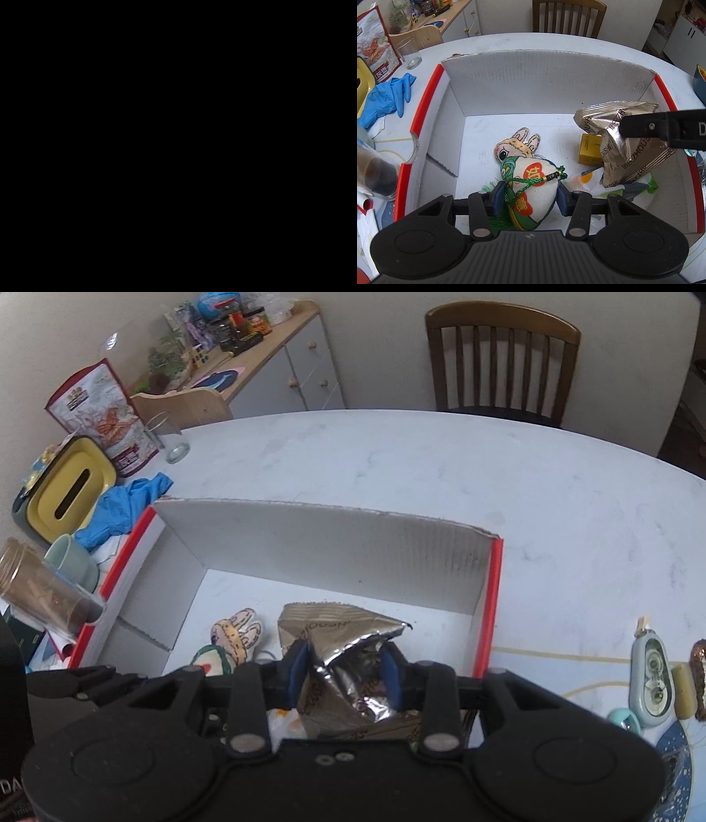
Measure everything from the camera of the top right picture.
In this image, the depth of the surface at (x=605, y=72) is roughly 172 millimeters.
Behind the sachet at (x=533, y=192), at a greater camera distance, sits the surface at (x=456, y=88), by 60 millimeters.
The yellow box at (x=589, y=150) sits 188 millimeters from the camera.
